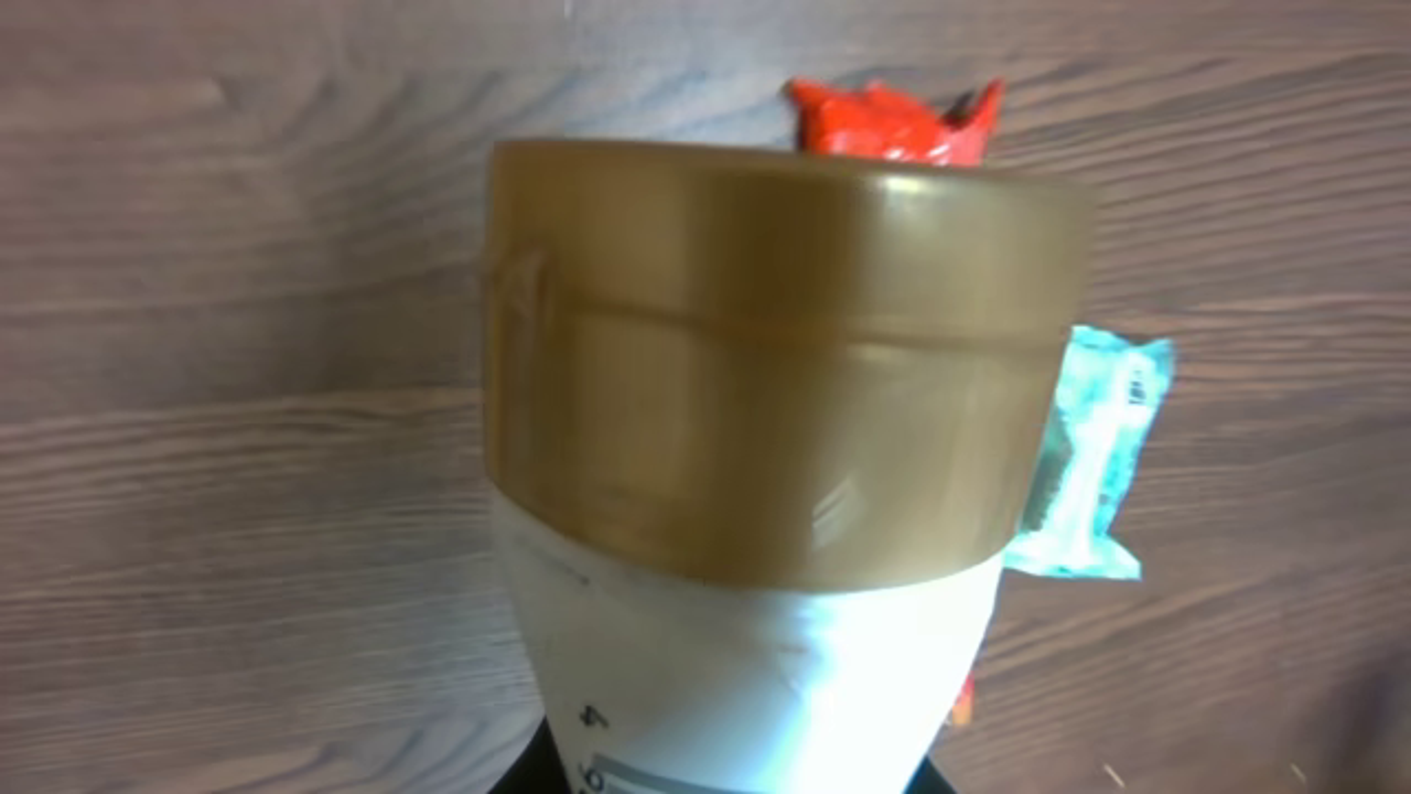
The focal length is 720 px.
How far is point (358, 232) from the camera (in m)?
0.288
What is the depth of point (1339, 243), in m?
0.380
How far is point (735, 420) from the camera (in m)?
0.067
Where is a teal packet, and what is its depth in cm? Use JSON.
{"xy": [1114, 378], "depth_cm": 33.7}
